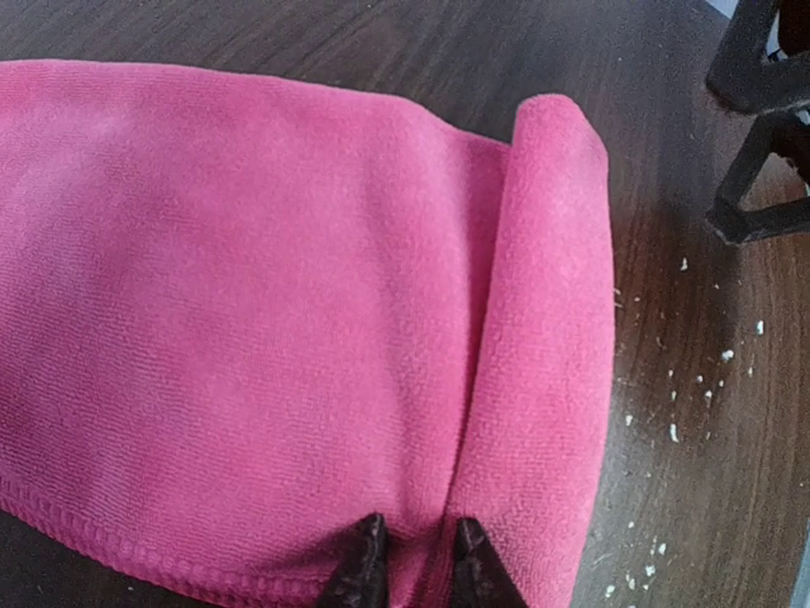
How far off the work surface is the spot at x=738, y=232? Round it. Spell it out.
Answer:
One inch.
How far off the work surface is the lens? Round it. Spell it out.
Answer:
Four inches.
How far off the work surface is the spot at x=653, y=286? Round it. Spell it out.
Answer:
Zero inches.
